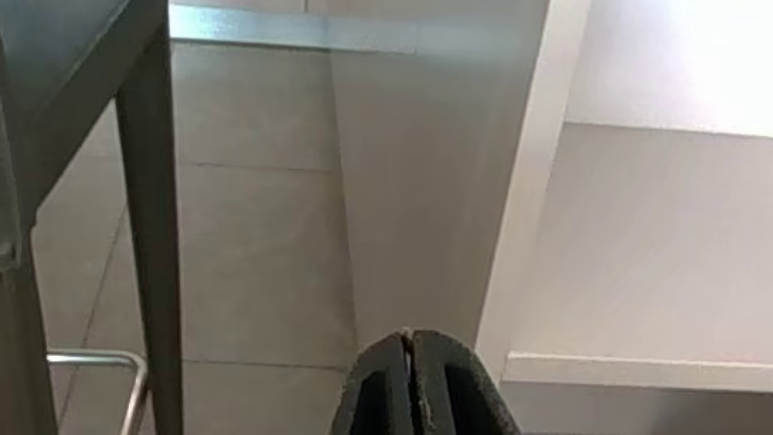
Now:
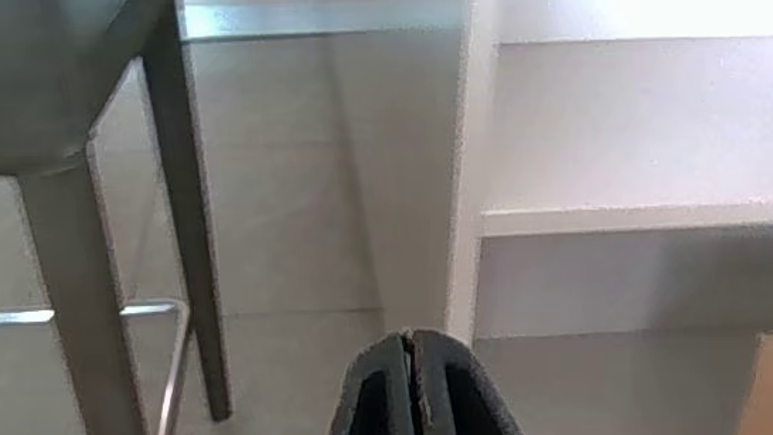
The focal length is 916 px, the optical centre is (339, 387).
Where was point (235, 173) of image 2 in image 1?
[215, 196]
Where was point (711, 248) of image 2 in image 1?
hidden
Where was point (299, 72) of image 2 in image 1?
[293, 90]
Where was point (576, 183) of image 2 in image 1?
[621, 322]
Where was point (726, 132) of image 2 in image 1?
out of view
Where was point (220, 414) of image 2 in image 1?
out of view
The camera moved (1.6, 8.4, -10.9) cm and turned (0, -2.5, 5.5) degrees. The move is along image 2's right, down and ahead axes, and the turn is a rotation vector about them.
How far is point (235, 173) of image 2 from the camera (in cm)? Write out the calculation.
Match in image 1: (215, 196)
Lens distortion: small
With the camera's turn undone = (215, 196) rotated by (0, 2.5, -5.5) degrees = (238, 208)
Disparity in y = 208 - 173 = 35 px
Pixels from centre = 208 - 387 = -179 px
Depth = (focal length * move down - pixels from centre * move ahead) / disparity = (916 * 8.4 - (-179) * (-10.9)) / 35 = (7694.4 - 1951.1) / 35 = 5743.3 / 35 = 164.1 cm
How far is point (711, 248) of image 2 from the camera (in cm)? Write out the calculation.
Match in image 1: hidden, so can't triangulate
Depth: about 99.0 cm
